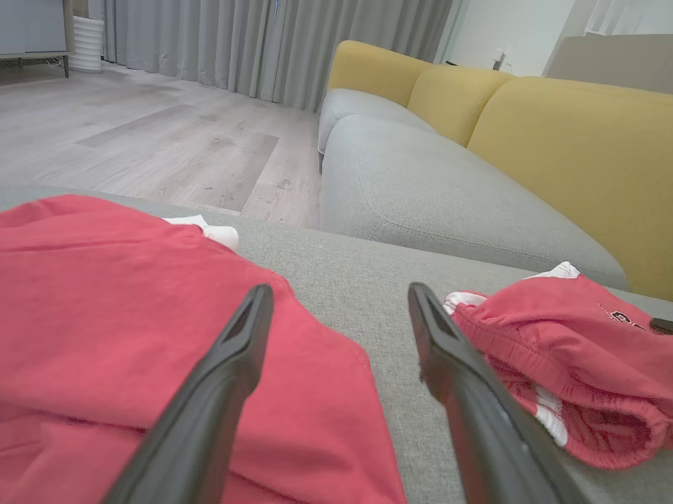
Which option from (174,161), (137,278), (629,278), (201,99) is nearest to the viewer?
(137,278)

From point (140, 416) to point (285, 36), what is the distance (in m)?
3.573

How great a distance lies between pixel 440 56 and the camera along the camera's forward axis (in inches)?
120.36

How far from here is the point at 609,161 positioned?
2.619 feet

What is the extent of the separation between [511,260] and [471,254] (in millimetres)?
74

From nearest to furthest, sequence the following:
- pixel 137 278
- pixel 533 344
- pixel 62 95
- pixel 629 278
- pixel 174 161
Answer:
1. pixel 137 278
2. pixel 533 344
3. pixel 629 278
4. pixel 174 161
5. pixel 62 95

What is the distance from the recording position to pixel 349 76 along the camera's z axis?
2507 mm

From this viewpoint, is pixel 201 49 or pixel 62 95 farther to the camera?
pixel 201 49

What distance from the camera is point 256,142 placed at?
195.8cm

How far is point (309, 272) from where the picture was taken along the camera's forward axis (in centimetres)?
28.2

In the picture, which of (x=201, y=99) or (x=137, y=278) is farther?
(x=201, y=99)

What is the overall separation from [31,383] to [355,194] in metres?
0.595

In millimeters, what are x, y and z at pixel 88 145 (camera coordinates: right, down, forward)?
(-980, -421, 1355)

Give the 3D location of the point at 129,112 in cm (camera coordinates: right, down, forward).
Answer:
(-112.7, -76.2, 188.0)

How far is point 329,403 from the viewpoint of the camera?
14.7 centimetres

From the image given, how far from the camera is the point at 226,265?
0.555 feet

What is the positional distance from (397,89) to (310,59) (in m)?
1.111

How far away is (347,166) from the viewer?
84.4cm

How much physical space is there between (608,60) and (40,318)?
1753mm

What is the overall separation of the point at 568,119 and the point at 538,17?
114.3 centimetres

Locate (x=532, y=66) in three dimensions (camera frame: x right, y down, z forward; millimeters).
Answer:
(964, -913, 1691)

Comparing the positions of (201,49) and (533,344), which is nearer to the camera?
(533,344)

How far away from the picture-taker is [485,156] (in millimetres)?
1363
